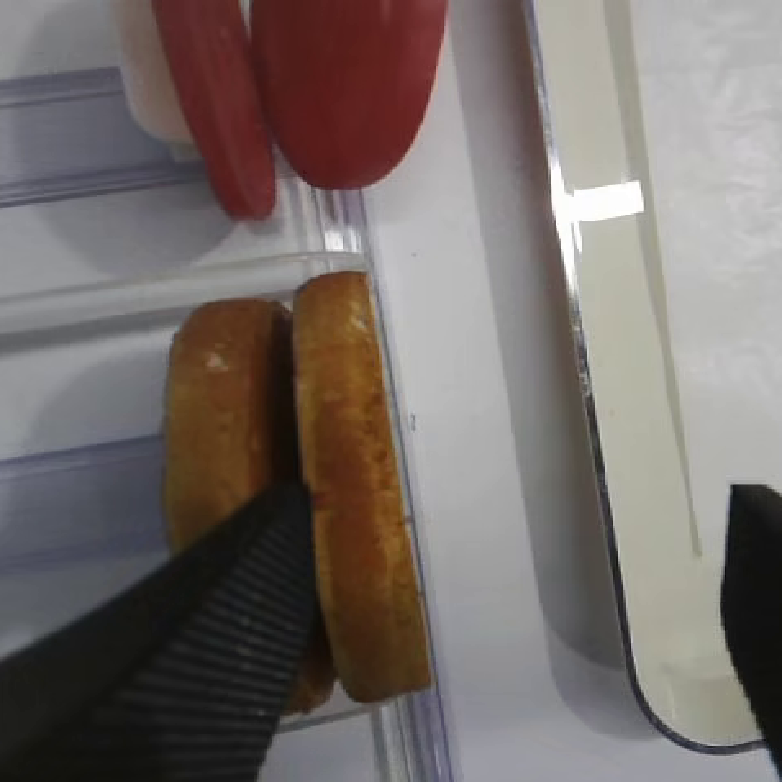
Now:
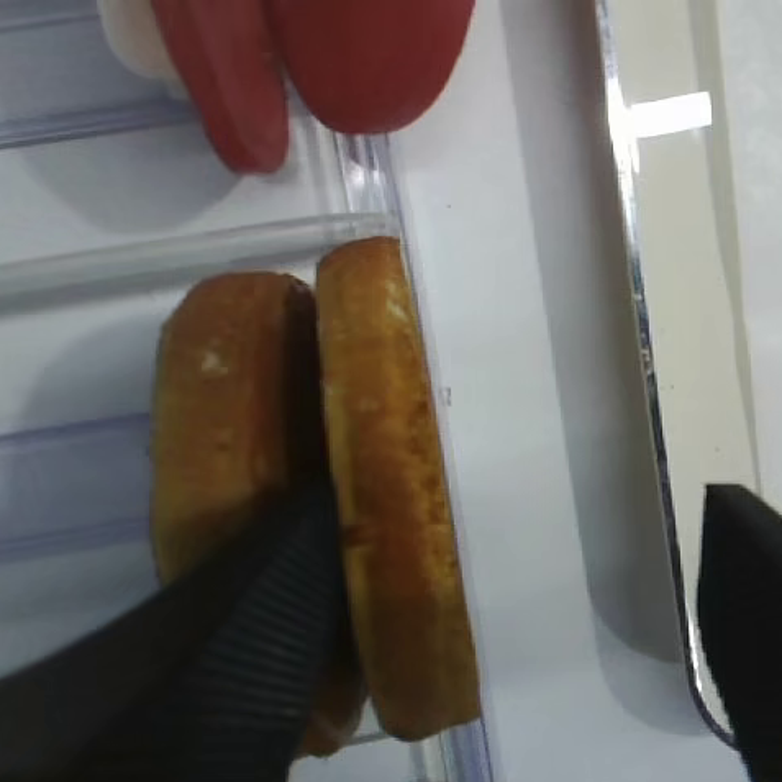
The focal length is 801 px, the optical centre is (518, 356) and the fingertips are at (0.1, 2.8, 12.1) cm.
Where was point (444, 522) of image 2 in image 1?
[392, 489]
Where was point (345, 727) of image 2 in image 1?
[320, 691]
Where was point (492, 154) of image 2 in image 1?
[451, 210]
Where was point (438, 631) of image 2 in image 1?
[387, 584]
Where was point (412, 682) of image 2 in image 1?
[366, 632]
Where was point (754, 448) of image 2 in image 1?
[685, 467]
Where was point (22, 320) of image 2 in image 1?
[30, 354]
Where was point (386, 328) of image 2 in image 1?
[348, 337]
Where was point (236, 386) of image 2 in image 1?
[236, 380]
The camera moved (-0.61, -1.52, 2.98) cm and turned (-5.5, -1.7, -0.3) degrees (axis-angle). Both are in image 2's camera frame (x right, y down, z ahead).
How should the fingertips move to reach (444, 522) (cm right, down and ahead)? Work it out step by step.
Same point in image 1: (392, 489)
Lens distortion: small
Without the rotation = (392, 489) rotated by (5.5, 1.7, 0.3) degrees = (417, 410)
Disparity in y = 410 - 522 = -112 px
Pixels from centre = 410 - 356 = 54 px
Depth = (focal length × move down - pixels from centre × move ahead) / disparity = (801 × (-1.52) - 54 × 2.98) / (-112) = (-1217.52 - 160.92) / (-112) = -1378.44 / (-112) = 12.3 cm
Right of the camera = (x - centre x) × depth / focal length = (444 - 518) × 12.3 / 801 = -1.1 cm
Down from the camera = (y - centre y) × depth / focal length = (522 - 356) × 12.3 / 801 = 2.5 cm
Offset = (right, down, depth) - fingertips = (-1.1, 2.5, 12.3) - (0.1, 2.8, 12.1) = (-1.2, -0.3, 0.2) cm
Is that point where the fingertips would close? yes
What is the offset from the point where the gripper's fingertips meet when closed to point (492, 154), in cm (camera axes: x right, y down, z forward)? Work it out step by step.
Same point in image 1: (451, 210)
Lens distortion: small
Without the rotation = (451, 210) rotated by (5.5, 1.7, 0.3) degrees = (475, 129)
Disparity in y = 129 - 154 = -25 px
Pixels from centre = 129 - 356 = -227 px
Depth = (focal length × move down - pixels from centre × move ahead) / disparity = (801 × (-1.52) - (-227) × 2.98) / (-25) = (-1217.52 - (-676.46)) / (-25) = -541.06 / (-25) = 21.6 cm
Right of the camera = (x - centre x) × depth / focal length = (492 - 518) × 21.6 / 801 = -0.7 cm
Down from the camera = (y - centre y) × depth / focal length = (154 - 356) × 21.6 / 801 = -5.4 cm
Offset = (right, down, depth) - fingertips = (-0.7, -5.4, 21.6) - (0.1, 2.8, 12.1) = (-0.8, -8.2, 9.5) cm
Is that point where the fingertips would close? no
